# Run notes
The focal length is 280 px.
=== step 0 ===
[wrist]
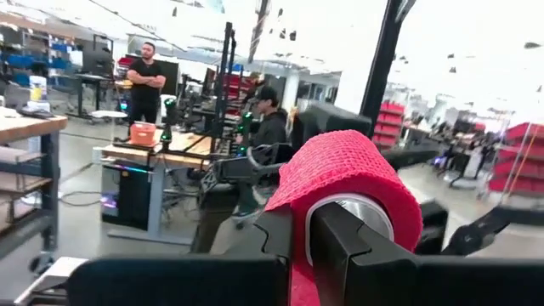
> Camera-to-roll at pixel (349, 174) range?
0.09 m
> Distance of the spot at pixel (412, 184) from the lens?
4.84 m
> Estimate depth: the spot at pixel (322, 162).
0.10 m
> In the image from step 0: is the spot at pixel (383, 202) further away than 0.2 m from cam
No
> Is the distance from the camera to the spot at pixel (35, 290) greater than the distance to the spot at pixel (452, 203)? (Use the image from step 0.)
No
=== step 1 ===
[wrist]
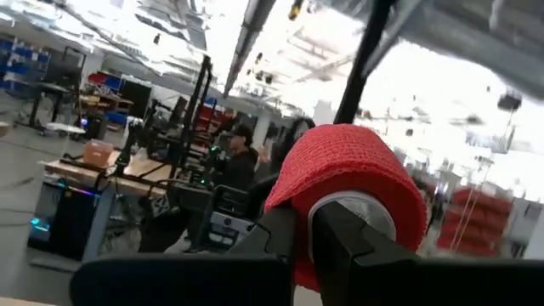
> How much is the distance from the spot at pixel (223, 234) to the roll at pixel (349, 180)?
0.17 m
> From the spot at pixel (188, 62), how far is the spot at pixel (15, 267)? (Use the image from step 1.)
3.03 m
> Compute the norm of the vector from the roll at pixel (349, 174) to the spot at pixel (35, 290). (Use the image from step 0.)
0.93 m
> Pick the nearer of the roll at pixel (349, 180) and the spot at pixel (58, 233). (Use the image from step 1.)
The roll at pixel (349, 180)
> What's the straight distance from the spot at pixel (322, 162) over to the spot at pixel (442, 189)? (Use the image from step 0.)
5.66 m
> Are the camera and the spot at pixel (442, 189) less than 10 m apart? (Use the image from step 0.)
Yes
